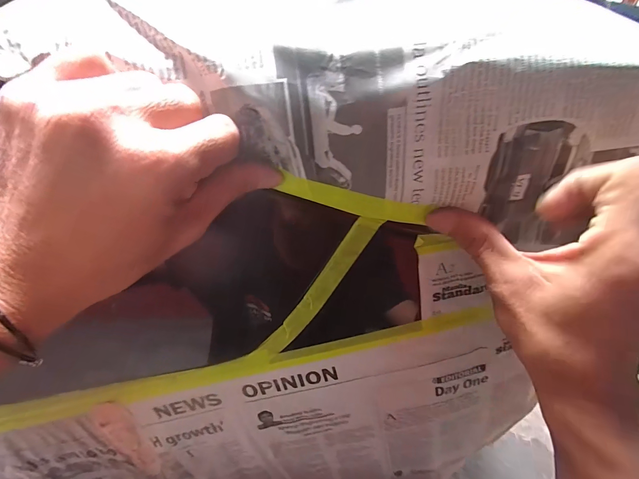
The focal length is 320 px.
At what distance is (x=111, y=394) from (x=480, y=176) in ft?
1.181

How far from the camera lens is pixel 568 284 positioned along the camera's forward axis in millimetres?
175

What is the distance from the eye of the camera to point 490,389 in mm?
331

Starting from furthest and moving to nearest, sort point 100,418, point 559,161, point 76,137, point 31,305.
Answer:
point 100,418
point 559,161
point 31,305
point 76,137

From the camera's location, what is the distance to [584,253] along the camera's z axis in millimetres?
171

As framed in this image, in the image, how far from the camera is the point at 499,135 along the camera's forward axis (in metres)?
0.194

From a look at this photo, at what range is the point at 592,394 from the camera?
17.9cm

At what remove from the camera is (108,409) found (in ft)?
0.980

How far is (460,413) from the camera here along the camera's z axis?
34.7cm

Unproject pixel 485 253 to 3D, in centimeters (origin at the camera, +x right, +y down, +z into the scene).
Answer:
(10.8, 0.9, 20.8)

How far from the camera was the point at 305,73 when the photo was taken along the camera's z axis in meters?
0.174

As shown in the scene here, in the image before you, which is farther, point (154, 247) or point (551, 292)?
point (551, 292)

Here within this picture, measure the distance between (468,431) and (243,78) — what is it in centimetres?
43.2

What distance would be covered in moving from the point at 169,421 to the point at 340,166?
0.981 ft

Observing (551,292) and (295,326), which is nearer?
(551,292)

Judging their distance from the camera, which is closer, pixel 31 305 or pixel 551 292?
pixel 31 305

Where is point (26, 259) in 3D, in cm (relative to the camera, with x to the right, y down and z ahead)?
(-12.4, 0.8, 13.4)

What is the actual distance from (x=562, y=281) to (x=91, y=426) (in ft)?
1.349

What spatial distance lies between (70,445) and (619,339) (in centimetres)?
47.6

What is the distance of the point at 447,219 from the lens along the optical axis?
22.0 centimetres

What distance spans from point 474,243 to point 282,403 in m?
0.228

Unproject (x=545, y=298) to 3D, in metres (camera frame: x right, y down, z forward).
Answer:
(0.131, 0.034, 0.184)

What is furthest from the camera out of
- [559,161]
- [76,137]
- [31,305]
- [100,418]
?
[100,418]
